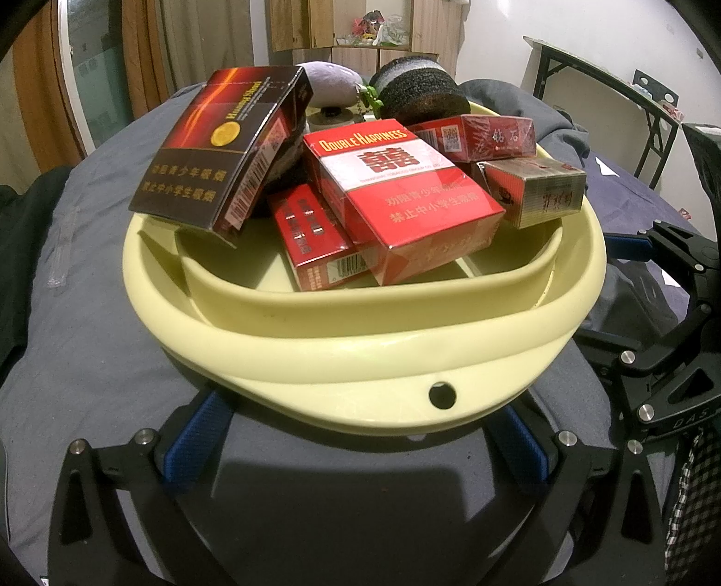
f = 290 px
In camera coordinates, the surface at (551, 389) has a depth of 0.11 m.
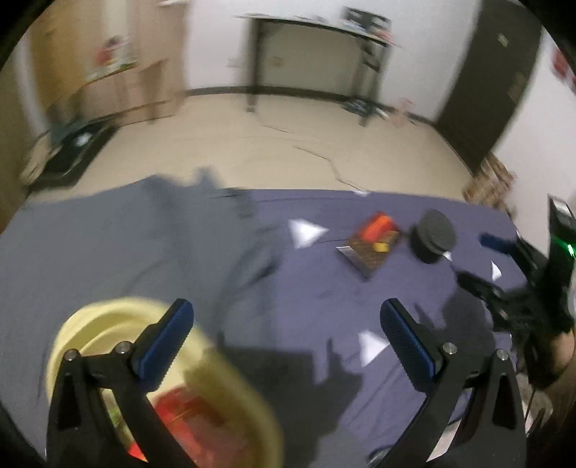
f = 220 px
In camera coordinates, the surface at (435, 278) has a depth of 0.28 m.
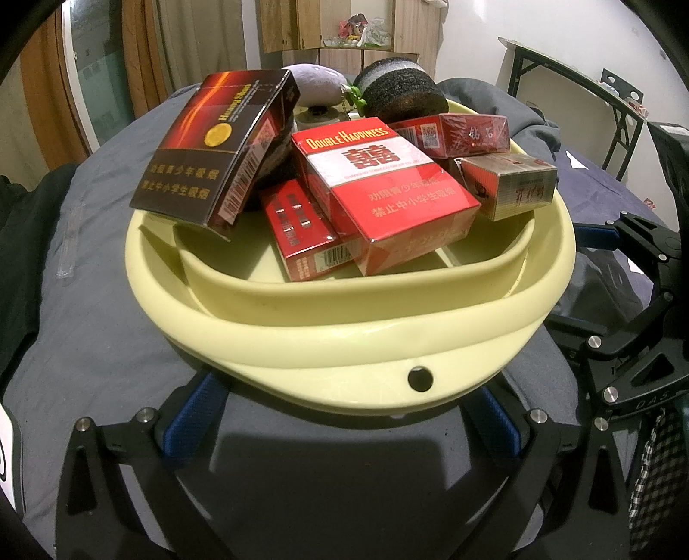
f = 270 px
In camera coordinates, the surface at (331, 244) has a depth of 0.13 m.
